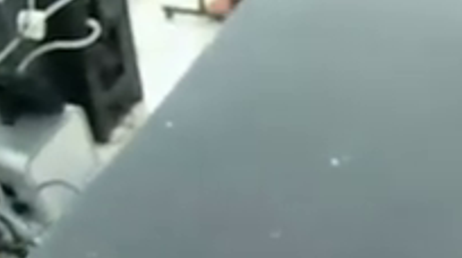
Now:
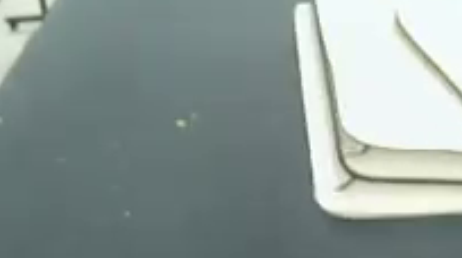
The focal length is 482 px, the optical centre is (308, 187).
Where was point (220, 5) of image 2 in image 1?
[379, 52]
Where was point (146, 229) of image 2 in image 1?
[284, 247]
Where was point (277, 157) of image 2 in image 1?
[408, 207]
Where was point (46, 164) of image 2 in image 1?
[204, 171]
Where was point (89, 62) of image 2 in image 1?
[253, 85]
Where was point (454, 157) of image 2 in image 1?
moved
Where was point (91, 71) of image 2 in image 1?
[255, 94]
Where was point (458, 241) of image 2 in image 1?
out of view
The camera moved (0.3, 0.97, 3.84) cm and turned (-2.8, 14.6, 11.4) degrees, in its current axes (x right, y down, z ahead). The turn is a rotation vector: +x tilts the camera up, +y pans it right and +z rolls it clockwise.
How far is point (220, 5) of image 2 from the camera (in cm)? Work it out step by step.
Match in image 1: (379, 52)
Lens distortion: too large to triangulate
Depth ≈ 38.4 cm
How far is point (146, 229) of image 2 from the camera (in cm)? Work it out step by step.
Match in image 1: (284, 247)
Lens distortion: too large to triangulate
Depth ≈ 22.7 cm
